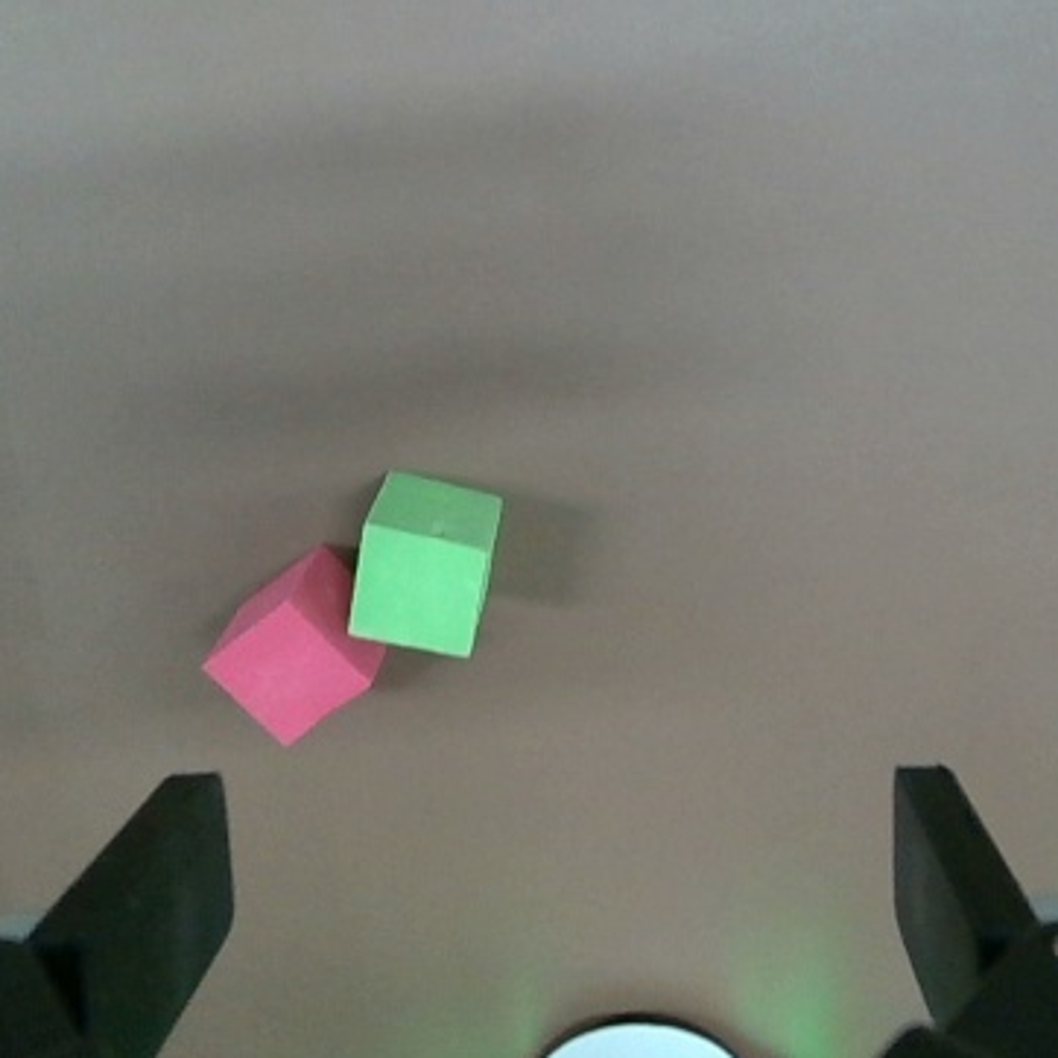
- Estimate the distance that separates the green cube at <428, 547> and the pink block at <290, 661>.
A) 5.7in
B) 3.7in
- B) 3.7in
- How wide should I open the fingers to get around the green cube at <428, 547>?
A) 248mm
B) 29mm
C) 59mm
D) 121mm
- C) 59mm
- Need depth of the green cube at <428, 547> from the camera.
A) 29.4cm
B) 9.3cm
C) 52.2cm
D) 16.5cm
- C) 52.2cm
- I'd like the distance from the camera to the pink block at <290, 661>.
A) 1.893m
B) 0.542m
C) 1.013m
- B) 0.542m
